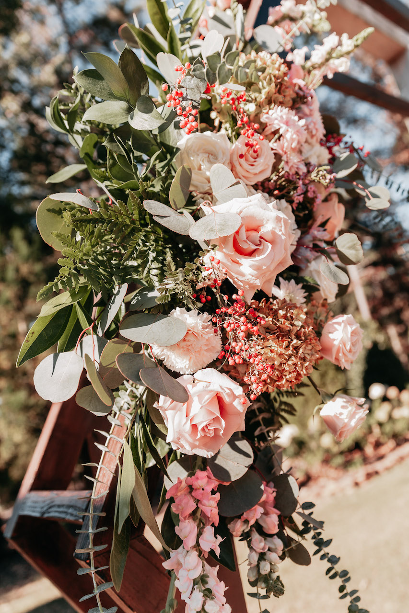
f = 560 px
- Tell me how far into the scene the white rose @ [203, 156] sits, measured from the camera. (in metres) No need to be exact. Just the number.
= 0.58
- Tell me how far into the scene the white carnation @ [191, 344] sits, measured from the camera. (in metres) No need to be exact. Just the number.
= 0.52
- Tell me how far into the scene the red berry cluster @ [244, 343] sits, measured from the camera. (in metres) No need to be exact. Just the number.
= 0.54
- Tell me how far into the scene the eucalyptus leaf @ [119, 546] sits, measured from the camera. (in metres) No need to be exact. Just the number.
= 0.51
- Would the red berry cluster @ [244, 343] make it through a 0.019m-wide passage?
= no
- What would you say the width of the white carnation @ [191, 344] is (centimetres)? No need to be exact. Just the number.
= 6
